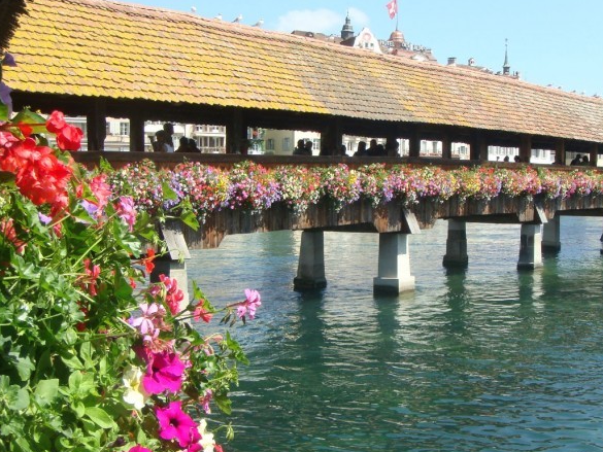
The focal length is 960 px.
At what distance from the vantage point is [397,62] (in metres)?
19.4

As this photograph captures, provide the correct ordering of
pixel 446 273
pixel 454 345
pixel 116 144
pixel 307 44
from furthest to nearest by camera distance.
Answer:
pixel 116 144
pixel 446 273
pixel 307 44
pixel 454 345

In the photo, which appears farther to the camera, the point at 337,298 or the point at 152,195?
the point at 337,298

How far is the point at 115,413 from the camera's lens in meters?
2.81

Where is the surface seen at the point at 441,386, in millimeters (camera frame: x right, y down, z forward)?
(1589, 1823, 10755)

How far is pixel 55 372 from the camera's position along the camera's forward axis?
2.69 metres

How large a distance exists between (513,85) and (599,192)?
13.0 ft

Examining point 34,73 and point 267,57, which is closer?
point 34,73

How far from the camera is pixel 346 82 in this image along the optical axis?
1654 centimetres

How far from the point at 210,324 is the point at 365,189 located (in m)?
3.58

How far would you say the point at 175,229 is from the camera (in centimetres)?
1231

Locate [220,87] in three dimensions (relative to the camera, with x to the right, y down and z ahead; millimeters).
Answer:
(-1125, -1926, 13404)

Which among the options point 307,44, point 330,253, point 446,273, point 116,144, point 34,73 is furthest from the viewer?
point 116,144

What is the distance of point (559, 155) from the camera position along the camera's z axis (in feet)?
81.6

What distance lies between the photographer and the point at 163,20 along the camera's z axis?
1418cm

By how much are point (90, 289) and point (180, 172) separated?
918 centimetres

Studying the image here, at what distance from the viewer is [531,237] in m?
23.3

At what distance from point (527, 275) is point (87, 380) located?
20.7 metres

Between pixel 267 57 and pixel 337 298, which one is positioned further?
pixel 337 298

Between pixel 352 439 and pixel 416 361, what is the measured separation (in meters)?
3.72

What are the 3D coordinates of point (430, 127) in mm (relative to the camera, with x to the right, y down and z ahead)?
(2691, -2066, 19985)

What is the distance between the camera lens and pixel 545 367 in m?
11.9

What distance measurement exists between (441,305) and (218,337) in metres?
14.0
